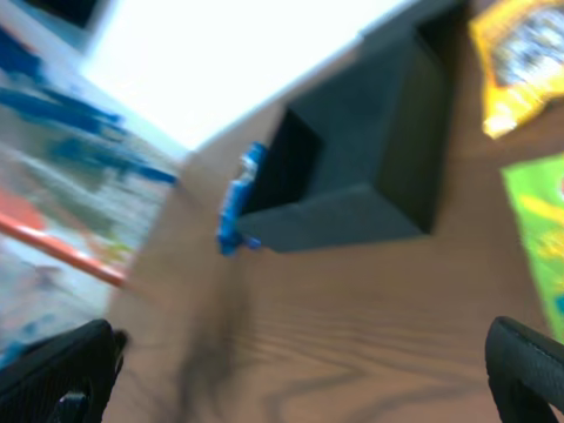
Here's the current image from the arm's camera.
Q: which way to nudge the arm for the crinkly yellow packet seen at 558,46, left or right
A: Right.
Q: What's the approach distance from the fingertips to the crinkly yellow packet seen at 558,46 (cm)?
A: About 23.5 centimeters.
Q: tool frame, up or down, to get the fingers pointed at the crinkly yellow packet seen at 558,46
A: Up.
